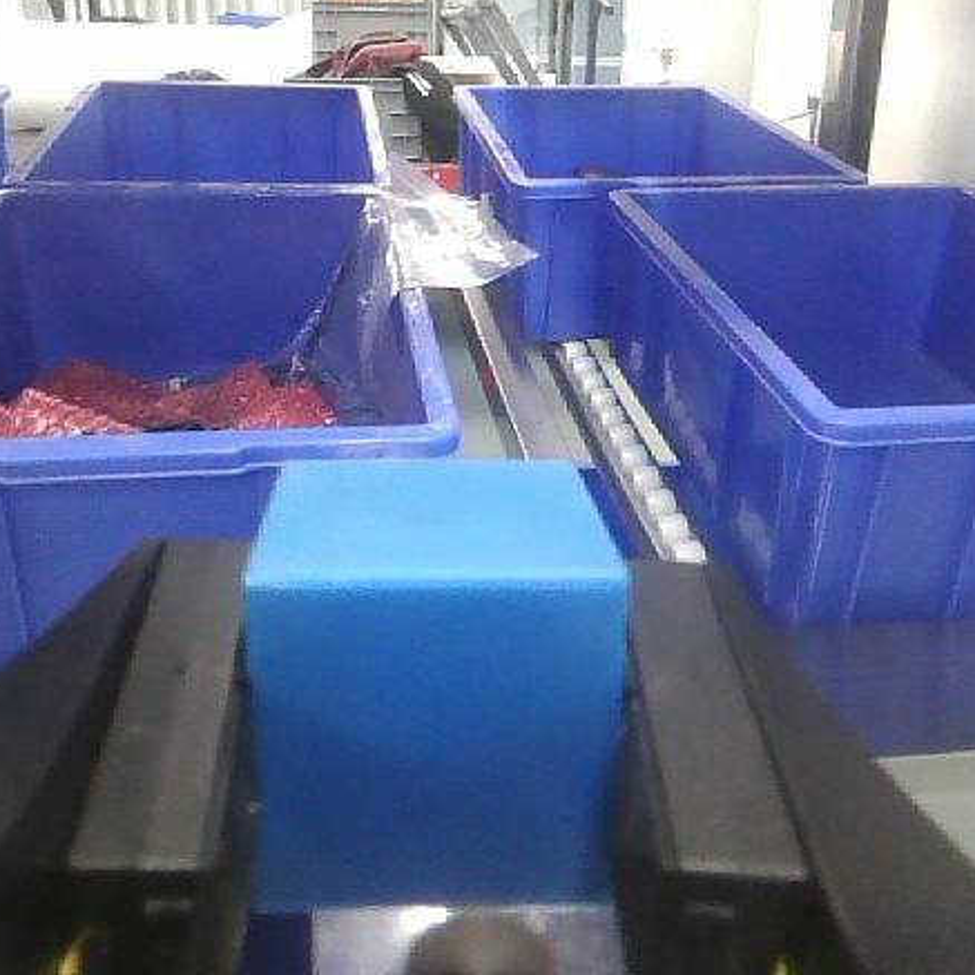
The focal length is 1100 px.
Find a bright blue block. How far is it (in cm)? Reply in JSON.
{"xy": [436, 721], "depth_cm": 9.6}
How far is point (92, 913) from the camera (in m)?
0.076
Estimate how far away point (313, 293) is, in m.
0.999
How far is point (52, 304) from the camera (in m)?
0.978
